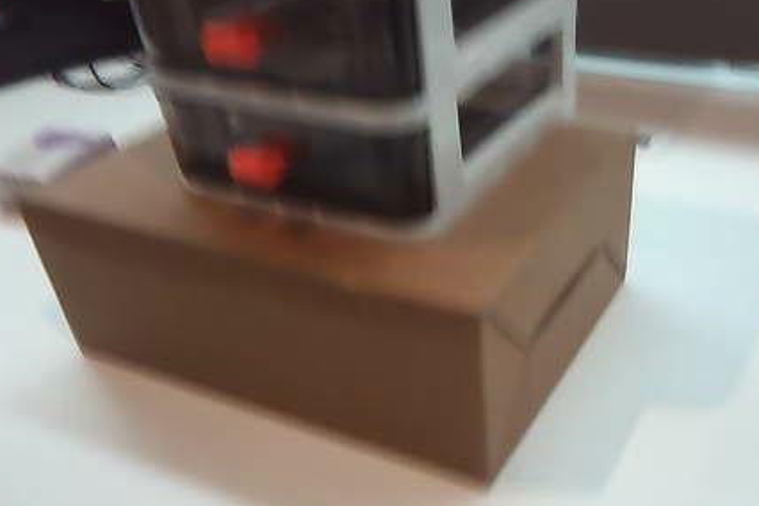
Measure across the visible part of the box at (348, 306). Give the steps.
Real span ≈ 27.0 cm
Edges: (65, 314), (609, 300)
Span in pixels = sqrt((609 - 65)^2 + (314 - 300)^2) = 544 px
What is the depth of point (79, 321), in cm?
40.4
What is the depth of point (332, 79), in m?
0.284
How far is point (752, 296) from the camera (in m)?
0.427
